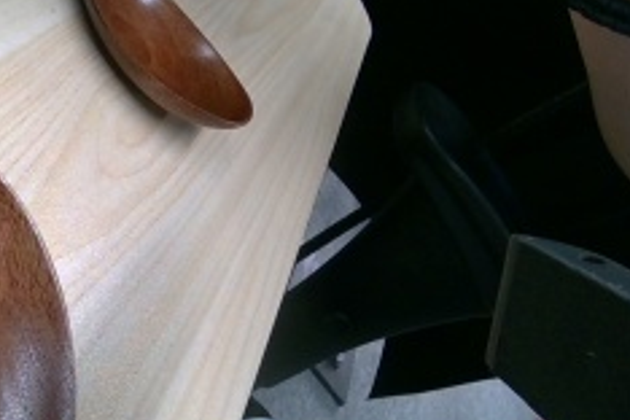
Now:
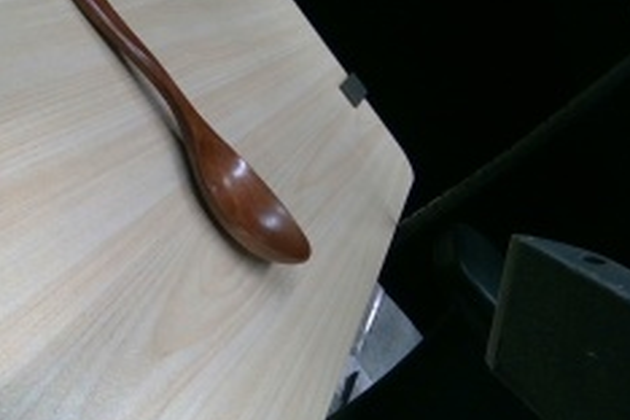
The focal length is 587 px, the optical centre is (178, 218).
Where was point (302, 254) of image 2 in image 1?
[241, 115]
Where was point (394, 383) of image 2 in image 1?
[337, 269]
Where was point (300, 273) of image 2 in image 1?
[239, 139]
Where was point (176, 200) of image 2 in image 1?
[58, 40]
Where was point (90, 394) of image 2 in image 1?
out of view
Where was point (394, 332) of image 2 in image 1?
[337, 206]
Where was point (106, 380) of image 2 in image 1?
out of view
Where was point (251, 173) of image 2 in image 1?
[168, 3]
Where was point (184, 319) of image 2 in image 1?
[70, 211]
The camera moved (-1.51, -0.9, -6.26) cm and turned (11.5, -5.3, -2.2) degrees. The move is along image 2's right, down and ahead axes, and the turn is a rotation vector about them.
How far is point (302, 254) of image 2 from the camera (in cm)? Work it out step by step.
In image 1: (241, 115)
Lens distortion: small
With the camera's turn undone = (241, 115) rotated by (-11.5, 5.3, 2.2) degrees = (297, 237)
Parallax in y = 237 - 254 = -17 px
Pixels from centre = 237 - 218 = 19 px
Depth = (focal length * move down - pixels from centre * move ahead) / parallax = (587 * (-0.9) - 19 * (-6.26)) / (-17) = (-528.3 - (-118.94)) / (-17) = -409.36 / (-17) = 24.1 cm
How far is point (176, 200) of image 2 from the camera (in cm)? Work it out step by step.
In image 1: (58, 40)
Lens distortion: small
With the camera's turn undone = (58, 40) rotated by (-11.5, 5.3, 2.2) degrees = (122, 161)
Parallax in x = 122 - 176 = -54 px
Pixels from centre = 122 - 178 = -56 px
Depth = (focal length * move right - pixels from centre * move ahead) / parallax = (587 * (-1.51) - (-56) * (-6.26)) / (-54) = (-886.37 - 350.56) / (-54) = -1236.93 / (-54) = 22.9 cm
